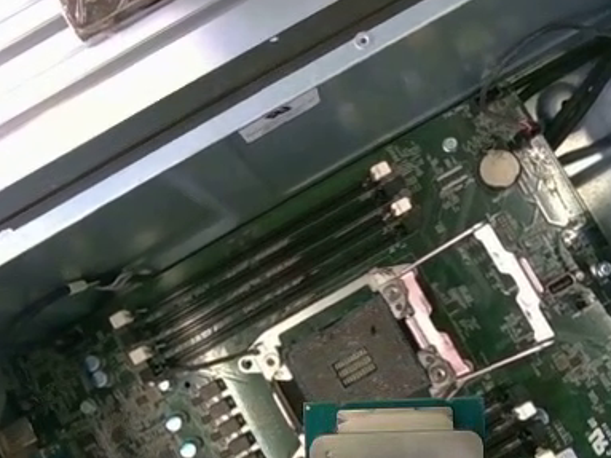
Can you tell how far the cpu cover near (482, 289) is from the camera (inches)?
12.3 inches
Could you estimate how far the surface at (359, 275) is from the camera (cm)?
32.0 centimetres
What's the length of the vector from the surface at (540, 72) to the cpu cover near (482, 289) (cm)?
12.4 centimetres
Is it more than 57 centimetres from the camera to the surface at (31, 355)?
no
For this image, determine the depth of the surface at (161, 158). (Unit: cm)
18.4 centimetres
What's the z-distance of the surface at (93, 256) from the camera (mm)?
271 millimetres
